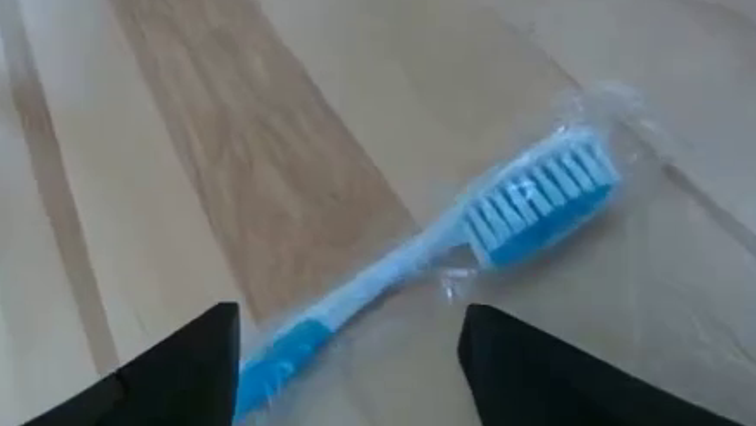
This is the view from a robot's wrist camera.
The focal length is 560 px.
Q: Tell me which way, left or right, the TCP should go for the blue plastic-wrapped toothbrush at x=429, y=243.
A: Right.
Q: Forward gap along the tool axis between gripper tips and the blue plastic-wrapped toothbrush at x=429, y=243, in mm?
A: 15 millimetres.
